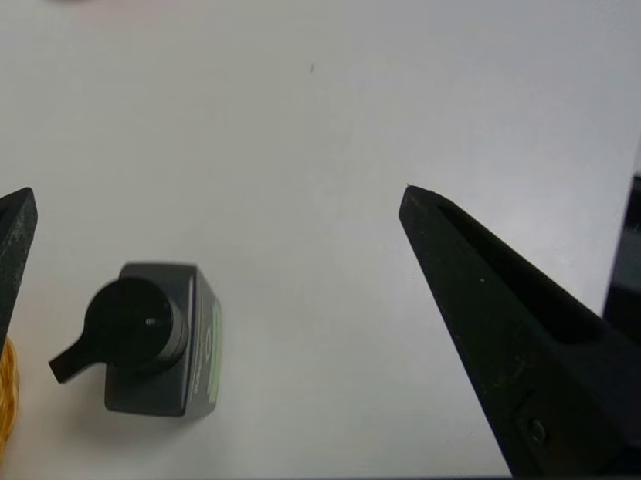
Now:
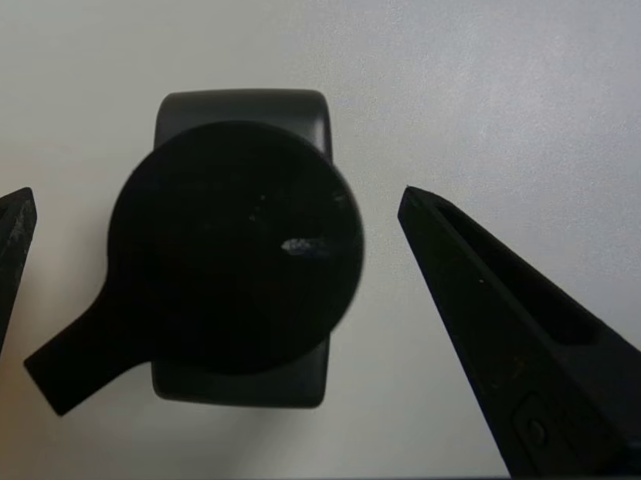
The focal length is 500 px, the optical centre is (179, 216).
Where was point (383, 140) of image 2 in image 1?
[283, 291]
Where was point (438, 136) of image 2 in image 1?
[317, 290]
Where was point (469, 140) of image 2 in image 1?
[337, 294]
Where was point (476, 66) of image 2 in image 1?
[340, 248]
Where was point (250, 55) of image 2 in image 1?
[202, 233]
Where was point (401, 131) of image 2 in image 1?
[294, 286]
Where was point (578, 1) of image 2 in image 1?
hidden
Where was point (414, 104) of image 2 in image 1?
[302, 270]
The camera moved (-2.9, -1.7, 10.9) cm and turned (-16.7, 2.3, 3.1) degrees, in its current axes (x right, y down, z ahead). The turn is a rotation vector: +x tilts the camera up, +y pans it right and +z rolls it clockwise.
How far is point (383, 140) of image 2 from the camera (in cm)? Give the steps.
In image 1: (283, 291)
Lens distortion: small
Corrected for the turn = (283, 291) rotated by (16.7, -2.3, -3.1) degrees = (262, 139)
Shift in x = 262 - 383 = -121 px
Pixels from centre = 262 - 179 = 83 px
Depth = (focal length · move right - pixels from centre · move ahead) / shift = (500 · (-2.9) - 83 · 10.9) / (-121) = (-1450 - 904.7) / (-121) = -2354.7 / (-121) = 19.5 cm
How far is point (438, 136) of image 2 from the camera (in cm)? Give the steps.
In image 1: (317, 290)
Lens distortion: small
Corrected for the turn = (317, 290) rotated by (16.7, -2.3, -3.1) degrees = (296, 136)
Shift in x = 296 - 438 = -142 px
Pixels from centre = 296 - 179 = 117 px
Depth = (focal length · move right - pixels from centre · move ahead) / shift = (500 · (-2.9) - 117 · 10.9) / (-142) = (-1450 - 1275.3) / (-142) = -2725.3 / (-142) = 19.2 cm
